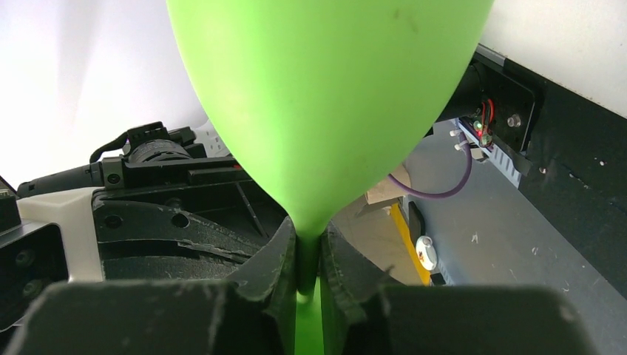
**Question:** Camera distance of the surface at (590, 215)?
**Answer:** Roughly 267 mm from the viewpoint.

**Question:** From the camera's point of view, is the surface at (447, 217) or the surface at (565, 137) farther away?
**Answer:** The surface at (447, 217), it's more distant.

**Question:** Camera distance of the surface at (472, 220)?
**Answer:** About 495 mm from the camera.

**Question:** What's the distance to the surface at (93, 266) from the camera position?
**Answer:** Maybe 175 mm.

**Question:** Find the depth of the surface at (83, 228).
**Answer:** Maybe 172 mm.

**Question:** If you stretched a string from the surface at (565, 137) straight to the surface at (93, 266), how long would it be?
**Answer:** Best guess: 365 mm.

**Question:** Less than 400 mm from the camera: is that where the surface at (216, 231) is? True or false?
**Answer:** true

